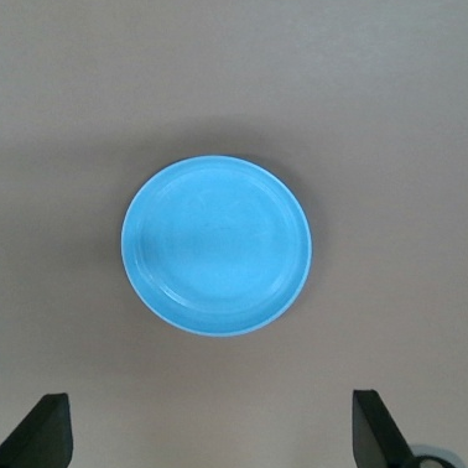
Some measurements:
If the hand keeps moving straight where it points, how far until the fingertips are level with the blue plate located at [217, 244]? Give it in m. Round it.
0.35 metres forward.

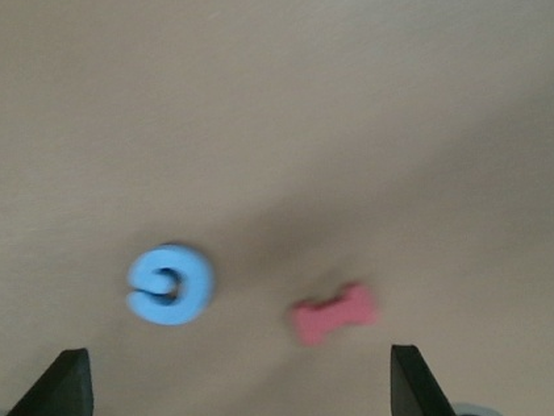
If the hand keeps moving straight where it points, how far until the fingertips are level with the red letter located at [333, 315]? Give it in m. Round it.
0.04 metres forward.

